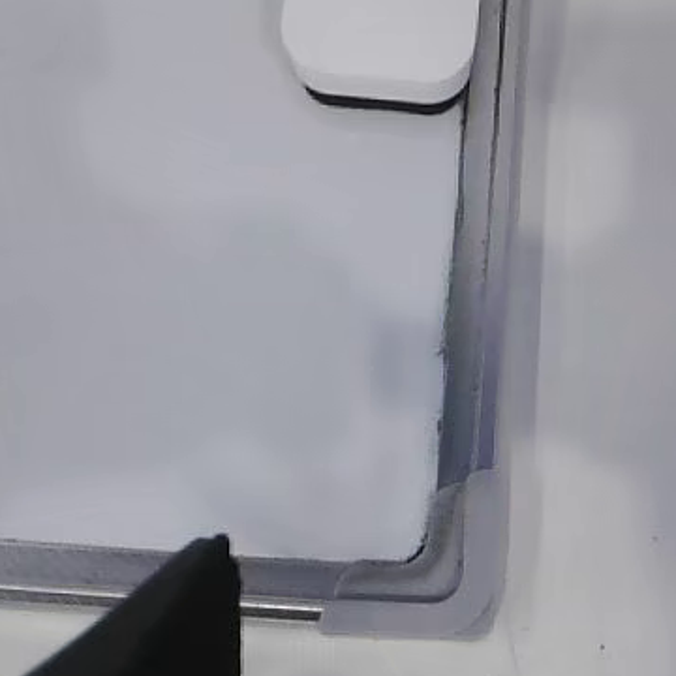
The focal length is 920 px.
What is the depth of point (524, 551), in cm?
27.5
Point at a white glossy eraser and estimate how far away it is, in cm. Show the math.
Pixel: (363, 40)
Edge pixels: (284, 45), (474, 45)
Apparent span = 474 - 284 = 190 px
Real span ≈ 6.0 cm
Depth = focal length · real span / apparent span = 920 · 6.0 / 190 = 29.1 cm
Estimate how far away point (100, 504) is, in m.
0.269
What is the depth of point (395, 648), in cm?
26.4
